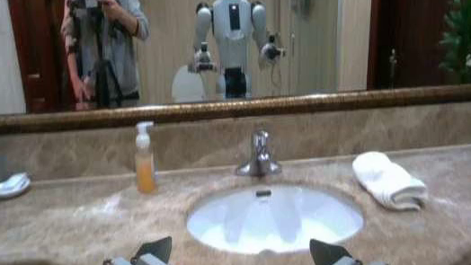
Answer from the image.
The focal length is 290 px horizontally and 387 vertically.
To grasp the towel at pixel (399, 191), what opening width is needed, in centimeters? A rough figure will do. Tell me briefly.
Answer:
The towel at pixel (399, 191) is roughly 10cm across.
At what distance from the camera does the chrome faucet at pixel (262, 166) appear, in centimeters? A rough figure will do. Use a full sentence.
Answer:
Along the camera's viewing axis, the chrome faucet at pixel (262, 166) is 91cm out.
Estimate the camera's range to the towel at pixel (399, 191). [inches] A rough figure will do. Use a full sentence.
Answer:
The towel at pixel (399, 191) has a depth from the camera of 27in.
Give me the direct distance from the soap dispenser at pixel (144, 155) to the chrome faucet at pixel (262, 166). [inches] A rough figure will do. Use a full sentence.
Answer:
From the soap dispenser at pixel (144, 155) to the chrome faucet at pixel (262, 166) it is 14in.
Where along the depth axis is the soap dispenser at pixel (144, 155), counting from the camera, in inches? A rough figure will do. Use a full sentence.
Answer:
Looking through the camera, the soap dispenser at pixel (144, 155) is about 34in away.
